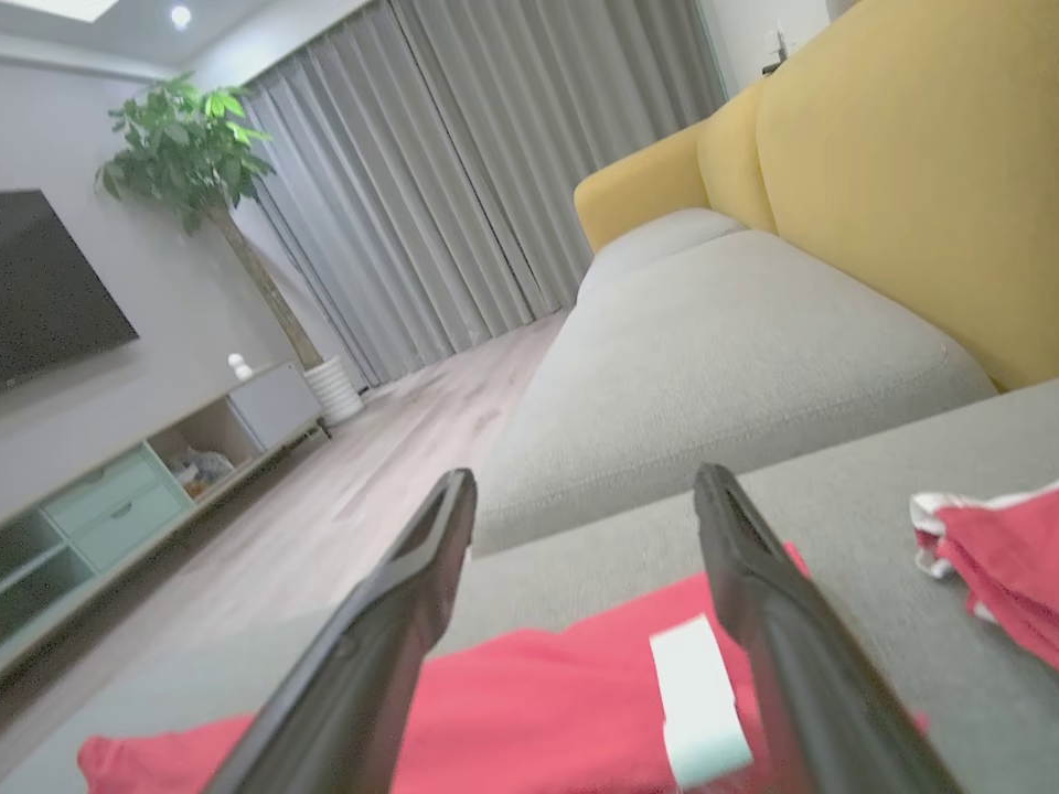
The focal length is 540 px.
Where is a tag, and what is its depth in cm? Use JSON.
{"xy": [698, 696], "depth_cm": 18.8}
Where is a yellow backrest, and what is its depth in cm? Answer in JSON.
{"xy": [1030, 165], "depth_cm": 40.7}
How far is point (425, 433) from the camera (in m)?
2.305
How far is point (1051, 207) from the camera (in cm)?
40.7
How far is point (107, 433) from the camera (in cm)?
221.2
